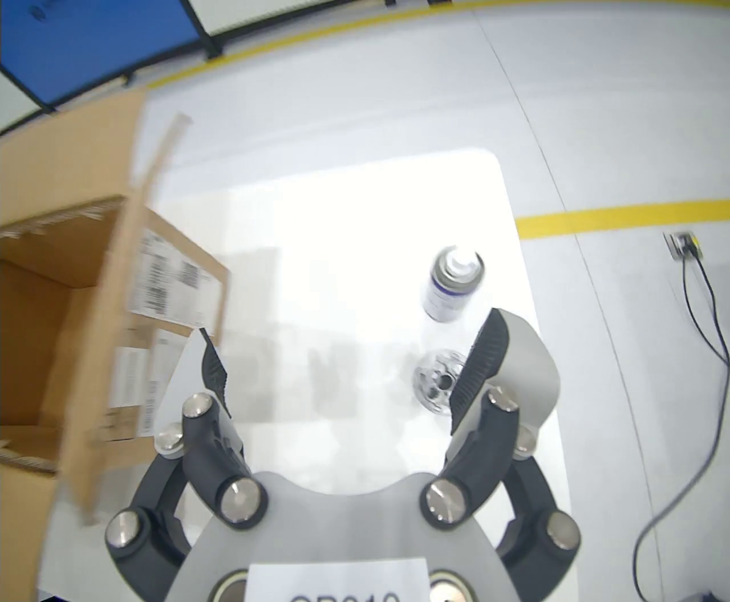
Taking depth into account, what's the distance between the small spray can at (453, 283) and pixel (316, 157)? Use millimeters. 1291
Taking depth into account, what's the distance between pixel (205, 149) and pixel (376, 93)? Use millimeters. 961
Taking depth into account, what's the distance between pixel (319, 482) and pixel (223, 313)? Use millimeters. 231
